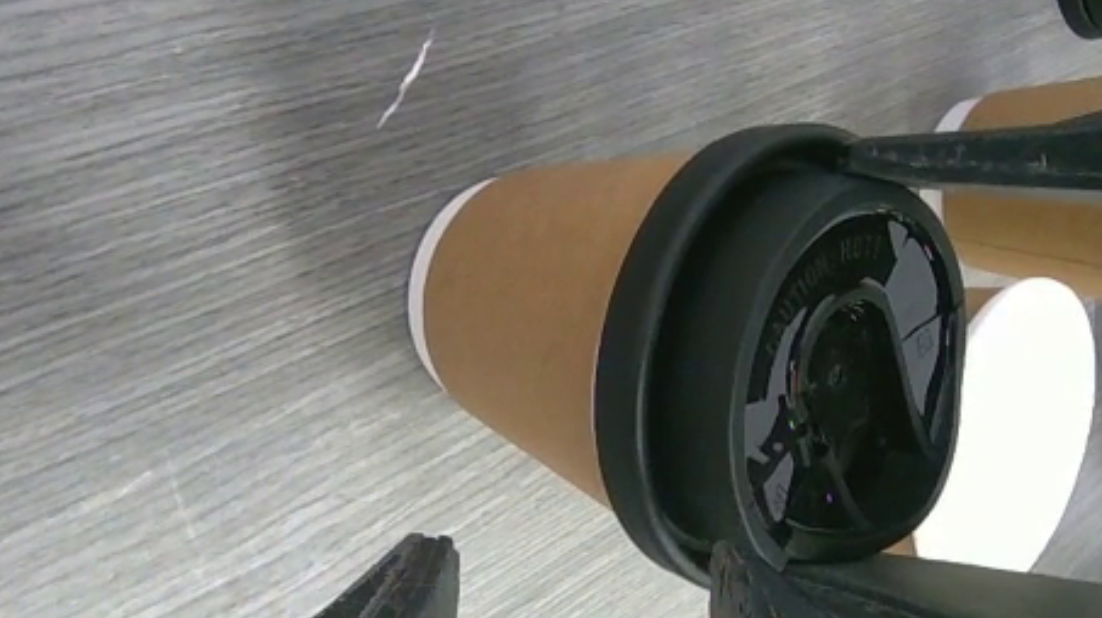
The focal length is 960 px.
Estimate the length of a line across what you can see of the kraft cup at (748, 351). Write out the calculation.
Physical size ~ 10.8 cm
Endpoints: (453, 397), (963, 318)
Size in the image = sqrt((963 - 453)**2 + (397 - 318)**2) = 516 px
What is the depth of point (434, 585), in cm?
12.7
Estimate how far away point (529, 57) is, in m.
0.236
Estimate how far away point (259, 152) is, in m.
0.200
